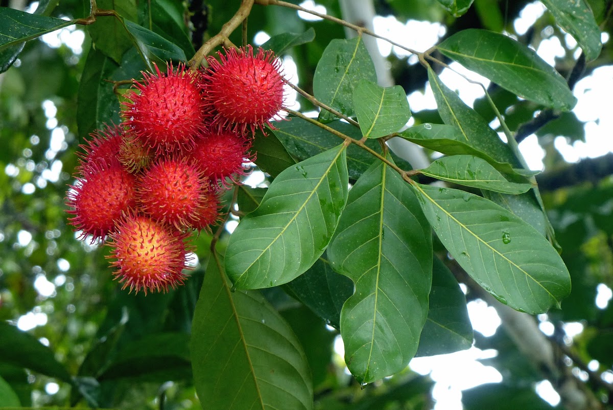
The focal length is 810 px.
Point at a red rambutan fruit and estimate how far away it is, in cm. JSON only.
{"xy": [165, 109], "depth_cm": 44.4}
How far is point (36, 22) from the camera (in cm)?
47.6
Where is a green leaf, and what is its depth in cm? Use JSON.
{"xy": [383, 274], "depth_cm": 44.4}
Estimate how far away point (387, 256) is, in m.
0.448
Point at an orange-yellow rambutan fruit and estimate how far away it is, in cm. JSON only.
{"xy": [147, 254], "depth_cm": 45.0}
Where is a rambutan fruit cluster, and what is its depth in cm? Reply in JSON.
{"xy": [171, 162], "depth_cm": 46.0}
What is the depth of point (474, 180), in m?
0.444
